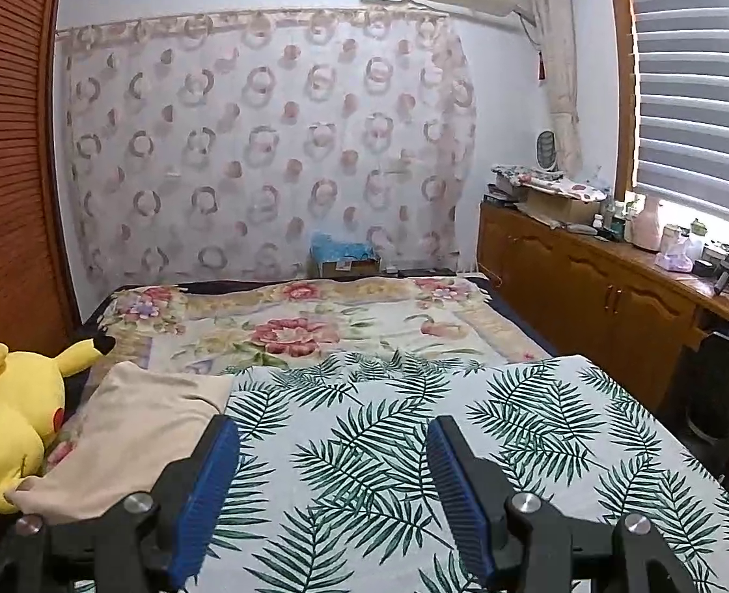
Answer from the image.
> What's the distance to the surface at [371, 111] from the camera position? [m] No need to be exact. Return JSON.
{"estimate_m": 2.0}
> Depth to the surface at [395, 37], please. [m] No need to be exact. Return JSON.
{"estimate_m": 1.9}
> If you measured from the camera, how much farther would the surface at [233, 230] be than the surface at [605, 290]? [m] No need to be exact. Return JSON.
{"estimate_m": 0.6}
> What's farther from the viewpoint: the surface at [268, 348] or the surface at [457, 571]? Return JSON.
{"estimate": "surface at [268, 348]"}
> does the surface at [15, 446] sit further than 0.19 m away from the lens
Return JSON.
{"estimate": true}
